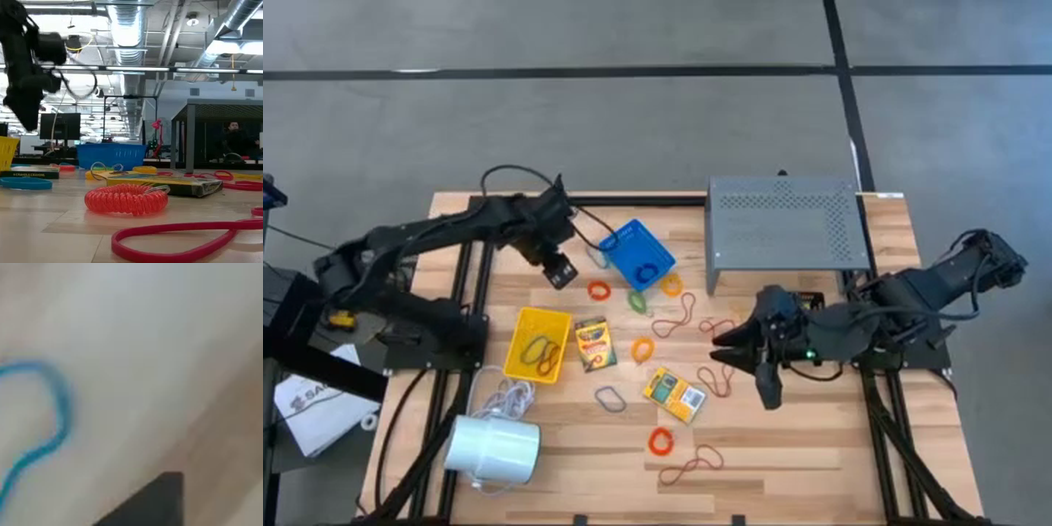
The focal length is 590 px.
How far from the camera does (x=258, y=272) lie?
0.181 m

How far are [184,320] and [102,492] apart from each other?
62 mm

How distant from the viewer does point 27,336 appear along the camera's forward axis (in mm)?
190

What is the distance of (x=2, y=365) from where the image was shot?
0.192m

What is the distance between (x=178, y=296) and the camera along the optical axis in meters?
0.184

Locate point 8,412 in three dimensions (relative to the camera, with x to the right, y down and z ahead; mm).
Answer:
(-38, 6, 194)

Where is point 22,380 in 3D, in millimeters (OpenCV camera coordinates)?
(-33, -5, 192)

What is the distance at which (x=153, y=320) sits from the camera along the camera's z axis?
186 millimetres

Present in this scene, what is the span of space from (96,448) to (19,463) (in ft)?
0.083

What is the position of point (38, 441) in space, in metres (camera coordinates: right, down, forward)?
(-0.029, 0.015, 0.194)

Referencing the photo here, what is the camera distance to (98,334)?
0.188 meters

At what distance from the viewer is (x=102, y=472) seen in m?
0.193

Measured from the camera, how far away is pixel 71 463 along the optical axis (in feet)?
0.637

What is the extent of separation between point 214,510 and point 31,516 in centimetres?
6.0

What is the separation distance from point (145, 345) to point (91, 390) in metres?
0.023

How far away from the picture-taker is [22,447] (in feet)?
0.640
